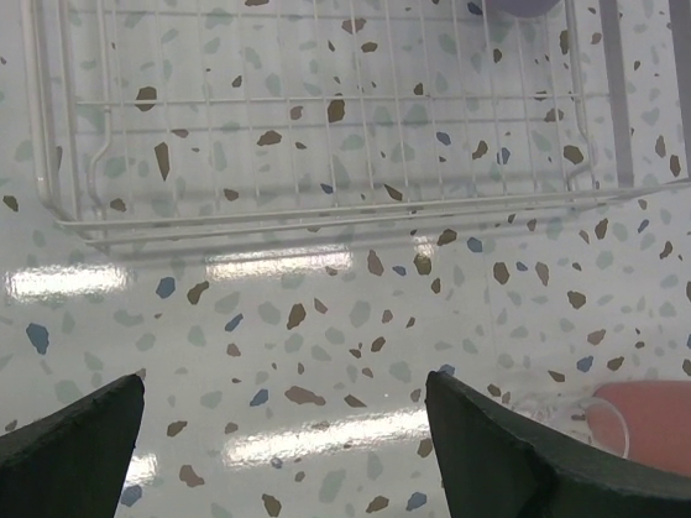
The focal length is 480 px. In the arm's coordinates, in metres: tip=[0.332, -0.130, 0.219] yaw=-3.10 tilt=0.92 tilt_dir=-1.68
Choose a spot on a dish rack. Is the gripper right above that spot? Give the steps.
Dish rack: at (189, 118)
Going straight down, the gripper lands at: (238, 351)
Gap right in the image ≈ -0.039 m
Gap up in the image ≈ 0.168 m
Image right, in the arm's axes = (cos(yaw), sin(yaw)) = (cos(-3.10), sin(-3.10)) = (-0.999, -0.042)
Image up, in the arm's axes = (-sin(yaw), cos(yaw)) = (0.042, -0.999)
Move = gap right · image right + gap up · image up = -0.039 · (-0.999, -0.042) + 0.168 · (0.042, -0.999) = (0.046, -0.166) m
Target = tip + move = (0.332, -0.130) + (0.046, -0.166) = (0.378, -0.296) m
Distance to move = √(0.046² + (-0.166)²) = 0.172 m
Lined up (within 0.02 m)? 0.172 ≥ 0.02, so no
